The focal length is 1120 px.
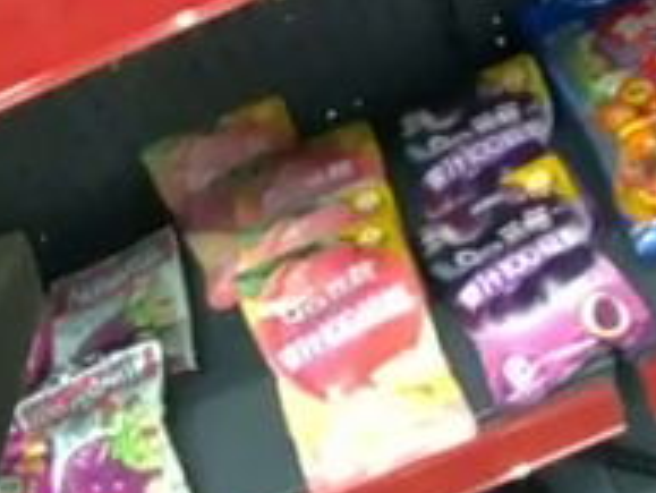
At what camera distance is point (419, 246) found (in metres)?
0.77

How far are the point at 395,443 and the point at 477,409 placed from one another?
0.06 m

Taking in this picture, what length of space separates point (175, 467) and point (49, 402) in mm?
107

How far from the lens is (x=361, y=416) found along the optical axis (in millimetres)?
703

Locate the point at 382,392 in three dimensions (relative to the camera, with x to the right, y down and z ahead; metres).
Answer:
(0.035, 0.094, 0.704)

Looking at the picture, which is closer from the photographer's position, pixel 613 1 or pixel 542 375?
pixel 542 375

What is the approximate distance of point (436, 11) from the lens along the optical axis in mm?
821

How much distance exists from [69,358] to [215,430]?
128mm

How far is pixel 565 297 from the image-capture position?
701 millimetres

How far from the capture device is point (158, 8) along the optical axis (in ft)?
1.26

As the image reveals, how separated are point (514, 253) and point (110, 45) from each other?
402mm

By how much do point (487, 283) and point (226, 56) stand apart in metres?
0.24

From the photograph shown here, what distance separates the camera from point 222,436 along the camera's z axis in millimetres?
738

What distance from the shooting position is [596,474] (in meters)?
1.04

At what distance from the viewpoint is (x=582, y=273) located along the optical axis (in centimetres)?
70.7

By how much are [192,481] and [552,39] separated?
15.49 inches

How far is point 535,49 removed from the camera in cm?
80.9

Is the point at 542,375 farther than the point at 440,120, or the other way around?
the point at 440,120

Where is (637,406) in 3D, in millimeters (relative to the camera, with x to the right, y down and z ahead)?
(195, 102, 695)

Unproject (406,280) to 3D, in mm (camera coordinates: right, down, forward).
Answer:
(51, 24, 726)
